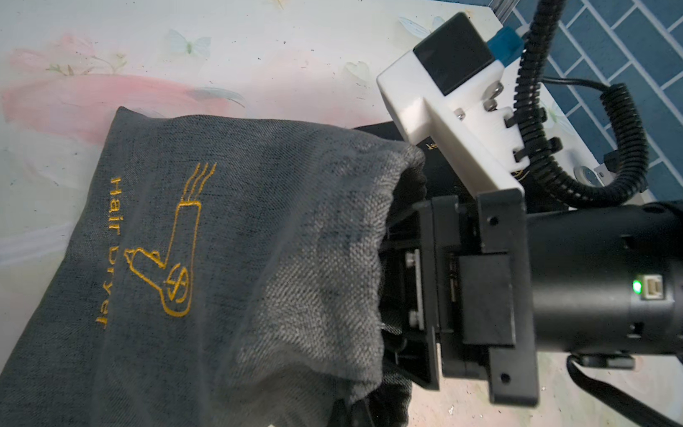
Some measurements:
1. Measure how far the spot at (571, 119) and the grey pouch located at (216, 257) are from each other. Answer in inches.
27.1
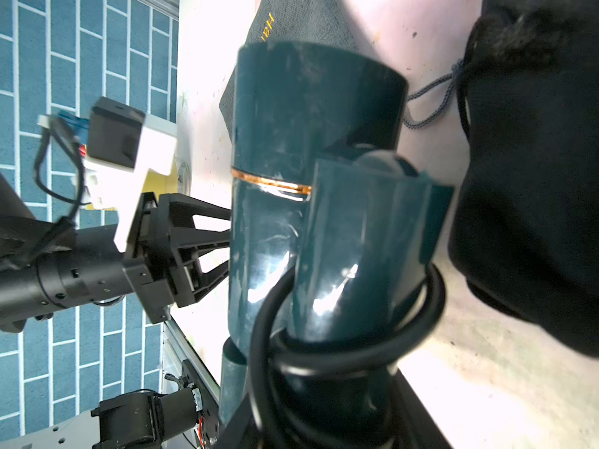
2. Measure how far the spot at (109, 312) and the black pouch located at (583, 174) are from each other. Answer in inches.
32.4
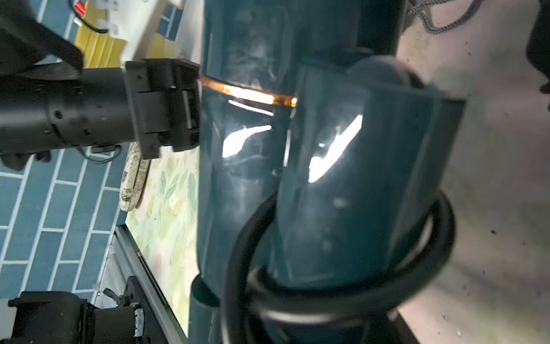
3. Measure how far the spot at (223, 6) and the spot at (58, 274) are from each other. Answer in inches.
31.0
